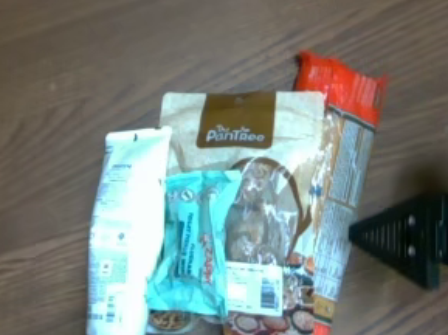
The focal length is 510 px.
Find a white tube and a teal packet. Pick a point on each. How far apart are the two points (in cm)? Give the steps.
White tube: pixel (127, 216), depth: about 44.8 cm
Teal packet: pixel (186, 287), depth: about 42.2 cm
Offset across the image: about 7.7 cm
Depth offset = 44.8 - 42.2 = 2.6 cm
Distance = sqrt(offset across the image^2 + depth offset^2) = sqrt(7.7^2 + 2.6^2) = 8.1 cm
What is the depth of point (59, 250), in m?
0.47
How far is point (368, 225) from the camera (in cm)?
40.4
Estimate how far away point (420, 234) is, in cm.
35.9
